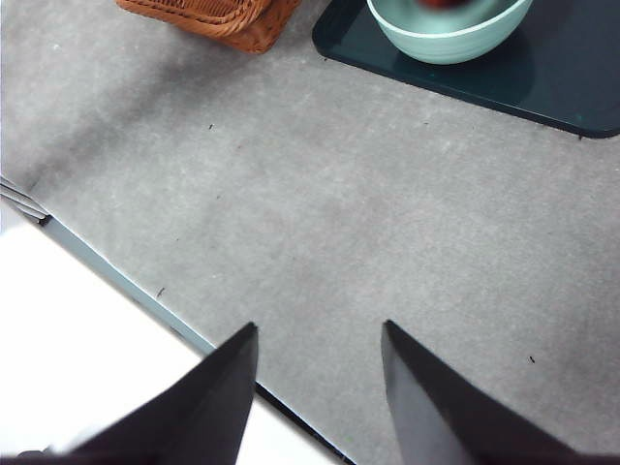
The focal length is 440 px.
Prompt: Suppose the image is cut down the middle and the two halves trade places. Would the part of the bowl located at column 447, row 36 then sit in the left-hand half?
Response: Yes

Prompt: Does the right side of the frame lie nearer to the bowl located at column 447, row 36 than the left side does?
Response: Yes

